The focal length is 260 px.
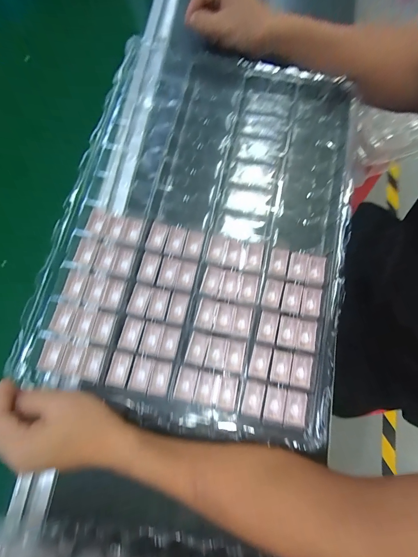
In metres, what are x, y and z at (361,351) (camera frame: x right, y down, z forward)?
(0.224, 0.109, 0.363)

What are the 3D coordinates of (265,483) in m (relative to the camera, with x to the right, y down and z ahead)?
(0.052, 0.191, 0.219)

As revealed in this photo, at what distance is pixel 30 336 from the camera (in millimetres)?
292

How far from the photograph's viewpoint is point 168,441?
0.255 m

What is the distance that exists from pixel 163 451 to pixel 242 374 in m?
0.113

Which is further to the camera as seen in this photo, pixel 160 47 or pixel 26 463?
pixel 160 47

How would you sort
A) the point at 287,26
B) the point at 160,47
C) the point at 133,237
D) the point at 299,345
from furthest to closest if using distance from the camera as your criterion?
the point at 160,47
the point at 287,26
the point at 133,237
the point at 299,345

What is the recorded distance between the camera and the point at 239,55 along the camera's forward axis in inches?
16.74

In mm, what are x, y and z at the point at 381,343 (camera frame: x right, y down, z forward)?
(242, 93, 345)

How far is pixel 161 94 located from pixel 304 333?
40.6 cm

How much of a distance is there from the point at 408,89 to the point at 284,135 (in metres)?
0.169

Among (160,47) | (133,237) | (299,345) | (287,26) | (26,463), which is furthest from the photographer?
(160,47)

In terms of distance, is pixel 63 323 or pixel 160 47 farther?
pixel 160 47

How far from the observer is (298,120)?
0.403 meters

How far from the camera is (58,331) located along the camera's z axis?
1.003ft

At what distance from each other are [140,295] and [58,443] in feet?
0.557

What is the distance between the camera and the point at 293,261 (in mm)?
335

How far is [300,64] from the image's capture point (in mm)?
412

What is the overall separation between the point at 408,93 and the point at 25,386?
599 mm

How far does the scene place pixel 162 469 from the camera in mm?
230

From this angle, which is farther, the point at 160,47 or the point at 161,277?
the point at 160,47

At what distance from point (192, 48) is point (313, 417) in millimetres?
530

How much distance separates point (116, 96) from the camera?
396 mm
